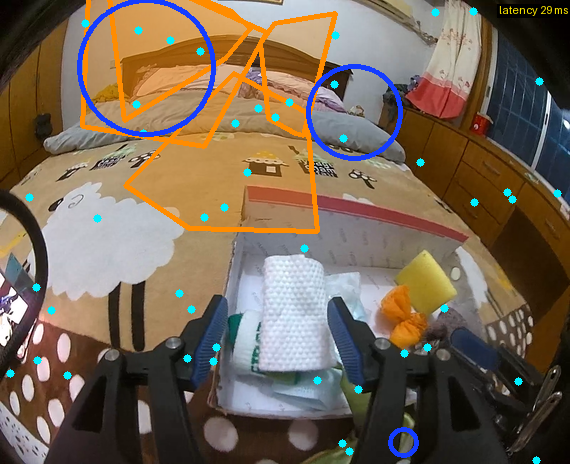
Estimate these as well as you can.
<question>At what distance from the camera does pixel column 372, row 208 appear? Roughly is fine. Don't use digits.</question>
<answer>nineteen centimetres</answer>
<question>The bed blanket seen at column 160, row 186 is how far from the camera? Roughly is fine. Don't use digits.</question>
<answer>thirty-six centimetres</answer>
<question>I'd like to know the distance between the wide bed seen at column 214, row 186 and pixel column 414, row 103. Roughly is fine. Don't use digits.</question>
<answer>one hundred ninety-nine centimetres</answer>
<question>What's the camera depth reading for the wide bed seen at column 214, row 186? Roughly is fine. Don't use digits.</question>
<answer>thirty-eight centimetres</answer>
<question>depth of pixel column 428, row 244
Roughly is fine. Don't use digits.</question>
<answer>twenty-two centimetres</answer>
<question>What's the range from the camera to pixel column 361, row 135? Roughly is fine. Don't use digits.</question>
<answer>seventy-seven centimetres</answer>
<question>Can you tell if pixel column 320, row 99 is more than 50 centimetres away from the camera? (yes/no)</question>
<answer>yes</answer>
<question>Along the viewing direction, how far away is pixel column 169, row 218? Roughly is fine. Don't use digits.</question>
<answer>twenty-nine centimetres</answer>
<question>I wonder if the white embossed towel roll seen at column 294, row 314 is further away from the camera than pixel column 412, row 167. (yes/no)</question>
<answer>no</answer>
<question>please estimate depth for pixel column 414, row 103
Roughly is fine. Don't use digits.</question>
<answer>one hundred thirty-three centimetres</answer>
